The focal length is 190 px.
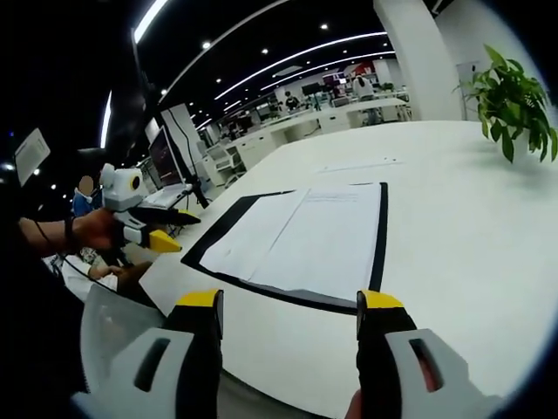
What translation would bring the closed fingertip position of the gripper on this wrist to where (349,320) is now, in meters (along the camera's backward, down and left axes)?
(-0.061, 0.068, -0.073)

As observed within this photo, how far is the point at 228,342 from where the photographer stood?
0.210 metres

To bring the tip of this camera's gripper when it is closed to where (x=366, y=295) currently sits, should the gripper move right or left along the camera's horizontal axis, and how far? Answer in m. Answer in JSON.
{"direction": "right", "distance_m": 0.041}

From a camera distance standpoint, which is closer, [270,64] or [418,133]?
[418,133]

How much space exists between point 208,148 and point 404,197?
350.8 cm

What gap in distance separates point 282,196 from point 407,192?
0.336m

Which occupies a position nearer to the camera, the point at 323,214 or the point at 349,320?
the point at 349,320

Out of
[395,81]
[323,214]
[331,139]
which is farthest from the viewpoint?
[395,81]

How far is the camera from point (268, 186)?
65.3cm

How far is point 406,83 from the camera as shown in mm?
1813

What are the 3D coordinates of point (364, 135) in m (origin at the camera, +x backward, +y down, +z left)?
(-0.792, -0.381, -0.385)

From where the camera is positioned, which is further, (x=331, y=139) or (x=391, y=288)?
(x=331, y=139)

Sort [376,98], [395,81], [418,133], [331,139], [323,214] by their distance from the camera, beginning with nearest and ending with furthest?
1. [323,214]
2. [418,133]
3. [331,139]
4. [376,98]
5. [395,81]

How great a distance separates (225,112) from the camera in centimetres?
511.0

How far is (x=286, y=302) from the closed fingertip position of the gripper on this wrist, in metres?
0.136

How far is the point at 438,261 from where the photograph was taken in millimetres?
187

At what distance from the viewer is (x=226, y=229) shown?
0.503m

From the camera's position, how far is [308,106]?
5085 mm

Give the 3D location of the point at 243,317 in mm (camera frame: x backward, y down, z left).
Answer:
(-243, 158, 64)

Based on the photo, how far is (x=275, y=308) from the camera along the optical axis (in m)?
0.241

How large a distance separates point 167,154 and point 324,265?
2.073 ft

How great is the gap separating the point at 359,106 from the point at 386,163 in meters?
2.232

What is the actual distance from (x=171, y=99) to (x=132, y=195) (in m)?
5.015

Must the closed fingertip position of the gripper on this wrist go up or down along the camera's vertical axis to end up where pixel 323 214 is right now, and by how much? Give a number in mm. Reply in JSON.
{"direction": "up", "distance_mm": 60}

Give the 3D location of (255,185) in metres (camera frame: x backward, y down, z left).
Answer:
(-0.711, -0.109, 0.117)

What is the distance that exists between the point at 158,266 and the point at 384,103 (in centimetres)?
284.4

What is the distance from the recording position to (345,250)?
0.273m
